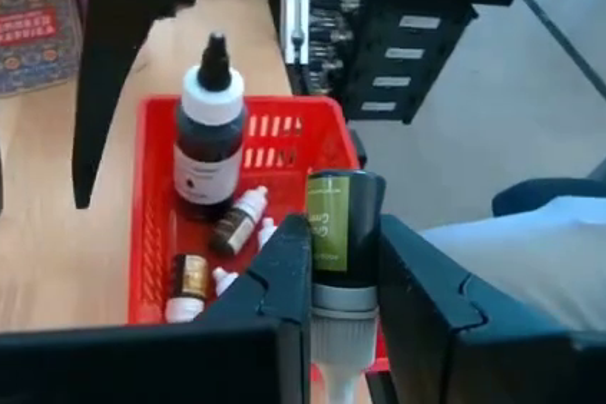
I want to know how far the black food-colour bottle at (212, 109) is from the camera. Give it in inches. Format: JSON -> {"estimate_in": 8.1}
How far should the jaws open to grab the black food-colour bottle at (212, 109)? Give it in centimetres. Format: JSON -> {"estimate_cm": 3.0}
